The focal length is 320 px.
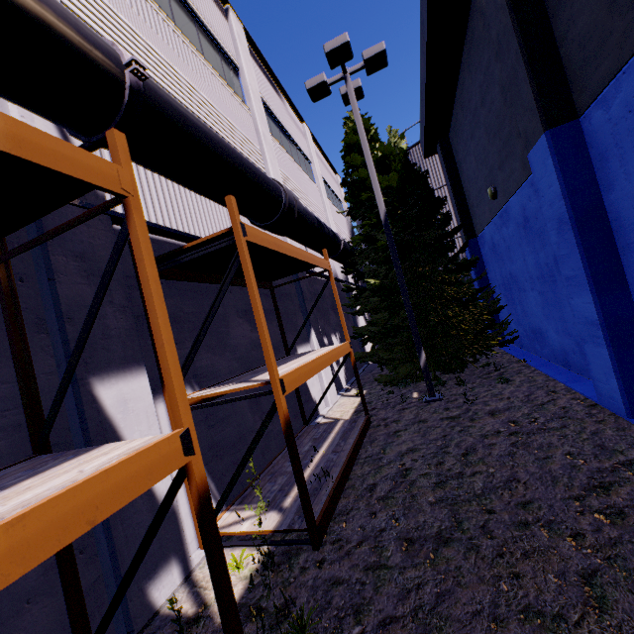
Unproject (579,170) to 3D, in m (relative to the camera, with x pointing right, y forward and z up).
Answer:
(4.38, 5.30, 2.45)

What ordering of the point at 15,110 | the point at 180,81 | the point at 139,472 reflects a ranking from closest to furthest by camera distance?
1. the point at 139,472
2. the point at 15,110
3. the point at 180,81

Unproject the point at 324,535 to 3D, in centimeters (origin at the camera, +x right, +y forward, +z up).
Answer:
(10, 433, -299)

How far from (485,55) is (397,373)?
10295 millimetres

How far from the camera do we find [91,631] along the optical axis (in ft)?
10.3

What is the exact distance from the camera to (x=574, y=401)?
655 cm

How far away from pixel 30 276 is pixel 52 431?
1716 mm

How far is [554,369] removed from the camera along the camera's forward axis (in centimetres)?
887

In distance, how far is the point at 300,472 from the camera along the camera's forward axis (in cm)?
415

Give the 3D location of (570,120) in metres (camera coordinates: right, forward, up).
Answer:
(4.24, 5.31, 3.30)

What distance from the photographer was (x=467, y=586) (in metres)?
3.05

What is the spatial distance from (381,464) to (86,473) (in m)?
5.11

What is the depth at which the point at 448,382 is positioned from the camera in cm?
1040

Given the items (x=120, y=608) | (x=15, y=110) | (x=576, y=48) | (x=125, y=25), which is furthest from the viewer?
(x=125, y=25)

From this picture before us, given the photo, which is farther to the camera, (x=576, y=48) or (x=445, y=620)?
(x=576, y=48)

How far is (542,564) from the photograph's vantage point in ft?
10.1

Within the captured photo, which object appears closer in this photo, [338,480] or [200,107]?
[338,480]

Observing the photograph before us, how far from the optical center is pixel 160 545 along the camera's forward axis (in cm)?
394

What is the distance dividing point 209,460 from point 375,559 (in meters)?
3.02

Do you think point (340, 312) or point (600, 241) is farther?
point (340, 312)

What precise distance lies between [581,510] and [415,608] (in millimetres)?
2264

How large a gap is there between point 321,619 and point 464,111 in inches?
567

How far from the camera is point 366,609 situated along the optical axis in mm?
3088
